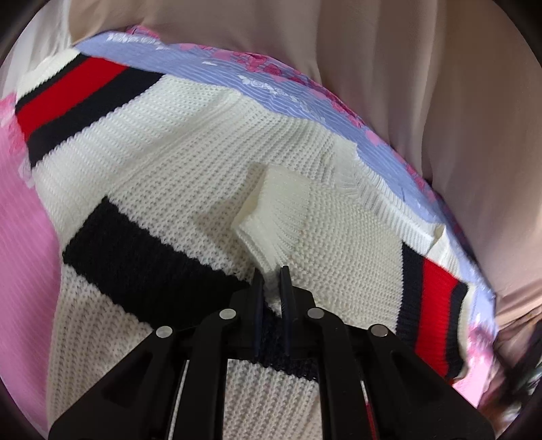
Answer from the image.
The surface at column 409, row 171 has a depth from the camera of 34.0 centimeters.
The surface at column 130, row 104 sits 12.7 centimeters from the camera.
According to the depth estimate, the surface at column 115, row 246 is 8.9 centimeters from the camera.
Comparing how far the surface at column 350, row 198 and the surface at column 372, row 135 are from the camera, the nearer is the surface at column 350, row 198.
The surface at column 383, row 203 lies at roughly 20.6 centimeters from the camera.
